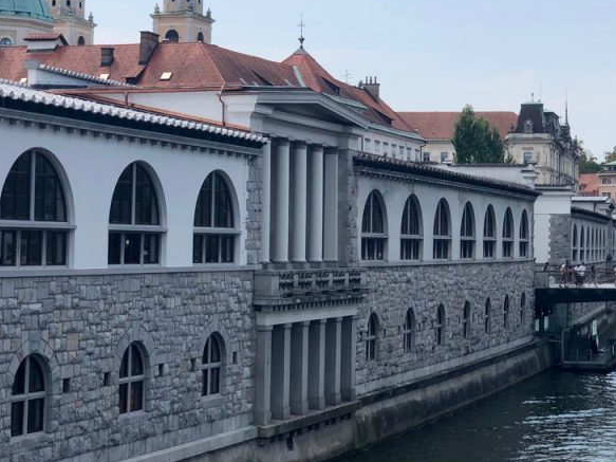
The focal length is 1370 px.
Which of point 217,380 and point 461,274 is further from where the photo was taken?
point 461,274

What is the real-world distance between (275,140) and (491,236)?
2895 centimetres

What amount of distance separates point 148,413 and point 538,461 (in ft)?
56.3

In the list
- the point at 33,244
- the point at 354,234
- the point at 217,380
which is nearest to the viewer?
the point at 33,244

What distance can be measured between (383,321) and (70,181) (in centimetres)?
2271

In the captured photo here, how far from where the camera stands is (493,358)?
67.8 meters

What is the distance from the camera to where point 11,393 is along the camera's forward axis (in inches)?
1220

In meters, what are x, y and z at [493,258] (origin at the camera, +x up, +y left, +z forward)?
(-1.41, -9.55, 70.51)

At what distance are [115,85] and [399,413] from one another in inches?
660

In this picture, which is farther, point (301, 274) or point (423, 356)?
point (423, 356)

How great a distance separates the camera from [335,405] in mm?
47919

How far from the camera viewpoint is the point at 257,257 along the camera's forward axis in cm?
4253

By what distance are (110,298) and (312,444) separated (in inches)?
505

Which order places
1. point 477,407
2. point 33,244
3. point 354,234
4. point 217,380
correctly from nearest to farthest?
point 33,244, point 217,380, point 354,234, point 477,407

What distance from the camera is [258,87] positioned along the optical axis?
42742 mm

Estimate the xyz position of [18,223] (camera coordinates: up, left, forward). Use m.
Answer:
(0.17, 6.60, 31.23)

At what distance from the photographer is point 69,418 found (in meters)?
33.0

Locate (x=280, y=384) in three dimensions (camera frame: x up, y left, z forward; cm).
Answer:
(-485, 87, 4357)

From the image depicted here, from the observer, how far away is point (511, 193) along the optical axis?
73557mm

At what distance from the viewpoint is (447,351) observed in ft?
203

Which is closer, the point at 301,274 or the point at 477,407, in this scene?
the point at 301,274

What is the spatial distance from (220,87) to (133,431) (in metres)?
13.0

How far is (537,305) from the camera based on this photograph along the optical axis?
79.9 m
